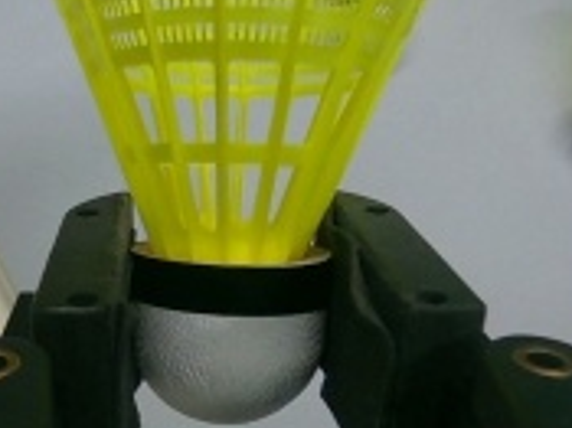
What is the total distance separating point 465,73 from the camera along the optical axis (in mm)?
353

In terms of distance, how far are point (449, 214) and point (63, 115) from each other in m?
0.169

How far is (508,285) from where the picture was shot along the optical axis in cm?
31.3

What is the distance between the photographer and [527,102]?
13.98 inches

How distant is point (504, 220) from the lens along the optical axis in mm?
326

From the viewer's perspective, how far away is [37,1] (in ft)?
1.017

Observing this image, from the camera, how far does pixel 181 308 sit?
0.079 metres

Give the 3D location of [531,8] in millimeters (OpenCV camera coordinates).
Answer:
(117, -99, 379)

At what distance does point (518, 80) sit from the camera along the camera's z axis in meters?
0.359

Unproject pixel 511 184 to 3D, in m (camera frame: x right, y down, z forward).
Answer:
(0.097, -0.012, 0.334)

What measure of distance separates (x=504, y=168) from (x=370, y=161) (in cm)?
6.2

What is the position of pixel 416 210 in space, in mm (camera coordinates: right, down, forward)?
(54, -1, 316)

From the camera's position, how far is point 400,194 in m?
0.318

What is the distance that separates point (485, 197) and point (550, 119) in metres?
0.057

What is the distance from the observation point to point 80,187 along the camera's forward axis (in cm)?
28.0
